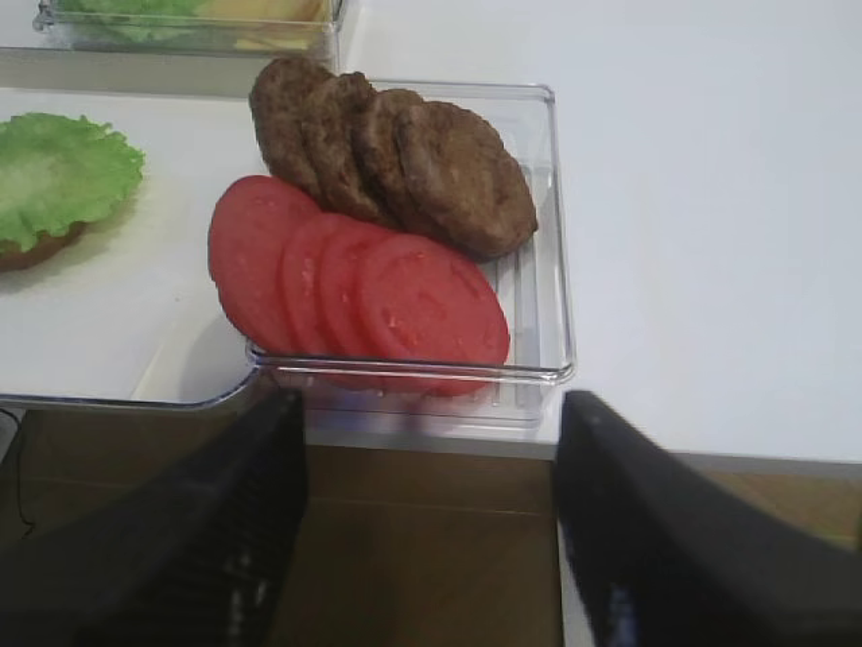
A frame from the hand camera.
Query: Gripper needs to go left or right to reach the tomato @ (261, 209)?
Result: Left
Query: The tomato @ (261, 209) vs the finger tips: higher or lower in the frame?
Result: Higher
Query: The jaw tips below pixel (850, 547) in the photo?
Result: No
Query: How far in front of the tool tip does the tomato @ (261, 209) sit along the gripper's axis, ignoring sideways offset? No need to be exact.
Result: About 17cm
